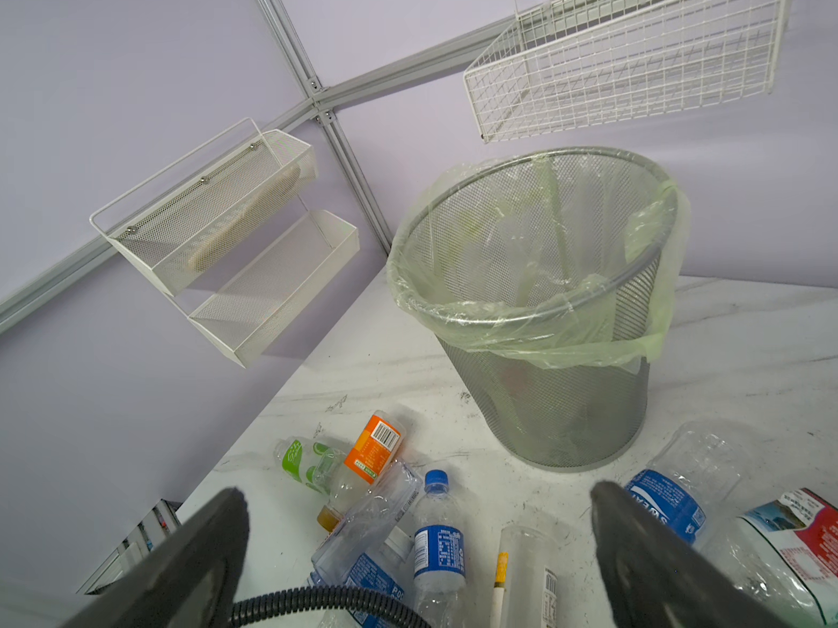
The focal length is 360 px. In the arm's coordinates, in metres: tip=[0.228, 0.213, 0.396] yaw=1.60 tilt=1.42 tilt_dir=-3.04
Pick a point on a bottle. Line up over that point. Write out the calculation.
Bottle: pixel (439, 572)
Spot straight below the gripper: below the picture
Error right in the picture: about -0.112 m
Error up in the picture: about 0.097 m
Picture right, in the arm's axes = (cos(yaw), sin(yaw)) = (cos(1.60), sin(1.60)) = (-0.029, 1.000)
Picture up, in the arm's axes = (-sin(yaw), cos(yaw)) = (-1.000, -0.029)
Move = error right * picture right + error up * picture up = -0.112 * (-0.029, 1.000) + 0.097 * (-1.000, -0.029) = (-0.094, -0.115) m
Goal = tip + move = (0.228, 0.213) + (-0.094, -0.115) = (0.134, 0.098) m
Length of the move = sqrt((-0.094)^2 + (-0.115)^2) = 0.149 m
Lined up before the move (within 0.02 m)? 0.149 >= 0.02, so no
